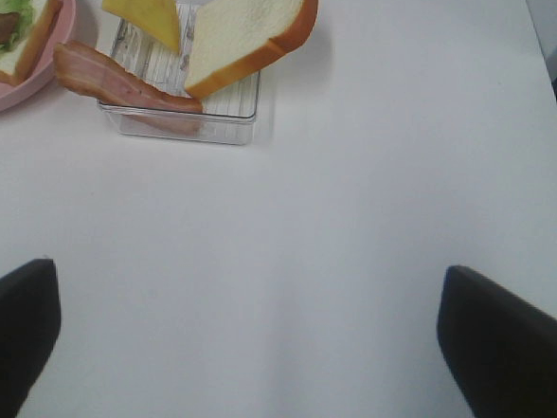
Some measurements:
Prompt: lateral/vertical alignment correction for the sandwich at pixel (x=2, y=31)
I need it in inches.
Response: 9 to the left, 2 up

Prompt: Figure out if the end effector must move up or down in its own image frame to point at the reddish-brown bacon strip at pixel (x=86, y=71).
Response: up

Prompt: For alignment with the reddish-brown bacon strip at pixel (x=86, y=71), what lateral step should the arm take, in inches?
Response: 5 to the left

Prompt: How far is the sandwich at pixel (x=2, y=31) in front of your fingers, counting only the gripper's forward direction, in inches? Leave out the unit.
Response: 14

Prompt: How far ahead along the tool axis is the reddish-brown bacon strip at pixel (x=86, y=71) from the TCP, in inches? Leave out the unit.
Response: 11

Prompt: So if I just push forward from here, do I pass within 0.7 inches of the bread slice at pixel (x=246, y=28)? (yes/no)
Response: no

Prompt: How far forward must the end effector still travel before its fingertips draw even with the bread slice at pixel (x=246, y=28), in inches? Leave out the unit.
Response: 12

